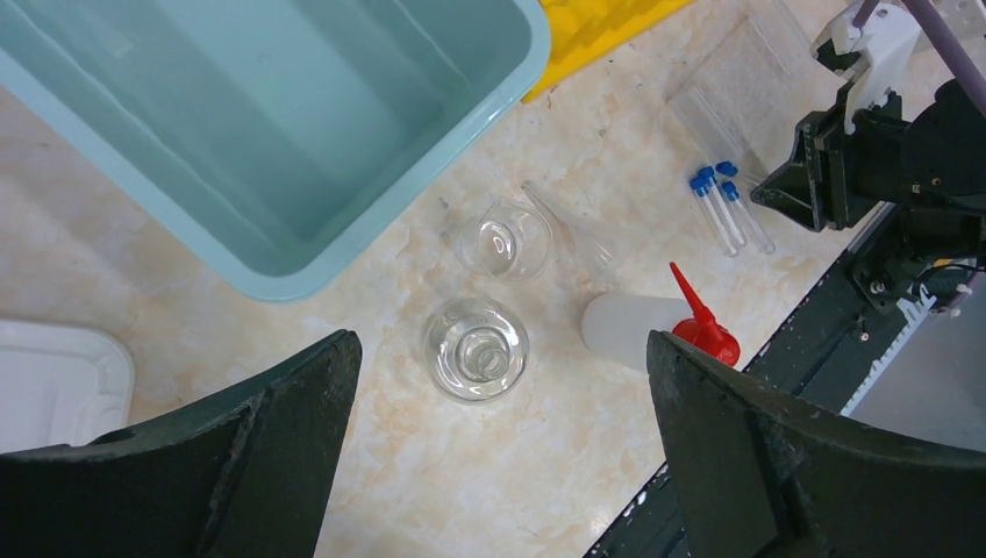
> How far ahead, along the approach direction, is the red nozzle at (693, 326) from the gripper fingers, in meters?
0.101 m in the pointing direction.
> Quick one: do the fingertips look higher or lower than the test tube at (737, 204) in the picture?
In the picture, the fingertips appear lower than the test tube at (737, 204).
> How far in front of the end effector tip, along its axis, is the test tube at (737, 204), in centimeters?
28.4 cm along the approach axis.
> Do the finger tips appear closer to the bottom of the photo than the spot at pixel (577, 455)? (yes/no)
No.
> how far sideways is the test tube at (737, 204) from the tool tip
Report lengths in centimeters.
My estimate is 22.7 cm to the right.
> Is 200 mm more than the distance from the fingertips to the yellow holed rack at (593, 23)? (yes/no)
No
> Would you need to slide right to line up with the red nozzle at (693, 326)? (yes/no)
Yes
